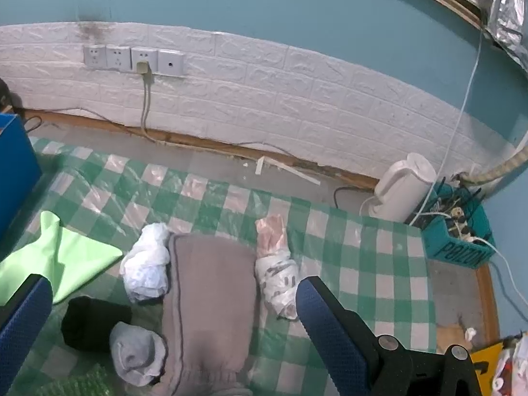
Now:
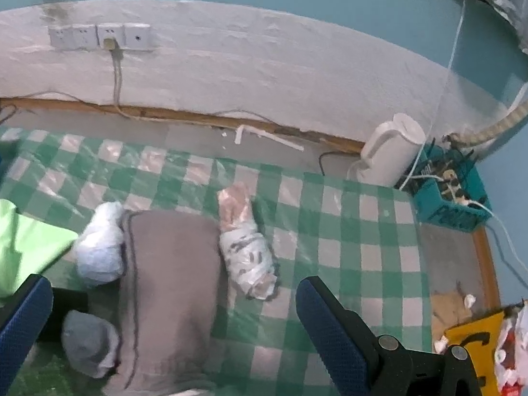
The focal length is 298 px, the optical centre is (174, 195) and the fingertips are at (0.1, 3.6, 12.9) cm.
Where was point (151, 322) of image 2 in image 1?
[193, 336]
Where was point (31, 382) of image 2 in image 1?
[70, 390]
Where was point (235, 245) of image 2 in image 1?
[271, 270]
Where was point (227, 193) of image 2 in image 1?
[265, 223]
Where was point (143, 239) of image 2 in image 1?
[187, 260]
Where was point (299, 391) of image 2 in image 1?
out of view
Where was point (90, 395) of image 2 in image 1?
out of view
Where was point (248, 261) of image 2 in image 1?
[283, 285]
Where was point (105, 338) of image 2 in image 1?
[152, 350]
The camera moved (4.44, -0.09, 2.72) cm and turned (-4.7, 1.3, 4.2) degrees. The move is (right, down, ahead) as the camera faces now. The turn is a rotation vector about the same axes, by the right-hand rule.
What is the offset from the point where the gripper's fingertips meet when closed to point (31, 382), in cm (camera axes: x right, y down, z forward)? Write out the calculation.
Same point in image 1: (70, 390)
Lens distortion: too large to triangulate
Depth: about 23.0 cm
Right of the camera: about -14.4 cm
Down from the camera: about 18.8 cm
From the fingertips = (right, down, depth) - fingertips = (-14.4, 18.8, 23.0) - (0.1, 3.6, 12.9) = (-14.5, 15.2, 10.1) cm
Would the fingertips close on that exact spot? no
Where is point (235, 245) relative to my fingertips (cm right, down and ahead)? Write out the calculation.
Same point in image 1: (271, 270)
Lens distortion: too large to triangulate
Depth: about 28.8 cm
Right of the camera = (x - centre x) * depth / focal length = (235 - 174) * 28.8 / 298 = 5.9 cm
Down from the camera = (y - centre y) * depth / focal length = (245 - 195) * 28.8 / 298 = 4.8 cm
From the fingertips = (right, down, depth) - fingertips = (5.9, 4.8, 28.8) - (0.1, 3.6, 12.9) = (5.8, 1.2, 15.9) cm
Would the fingertips close on that exact spot? no
